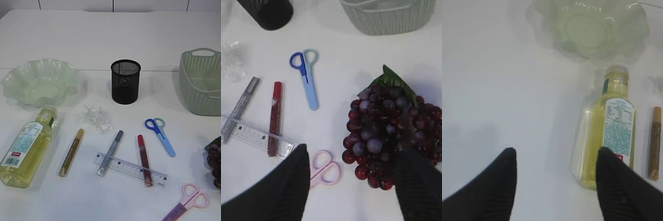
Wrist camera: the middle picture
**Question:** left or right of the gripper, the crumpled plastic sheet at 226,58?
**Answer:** left

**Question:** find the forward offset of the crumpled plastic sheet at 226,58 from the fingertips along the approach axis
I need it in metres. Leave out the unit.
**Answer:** 0.366

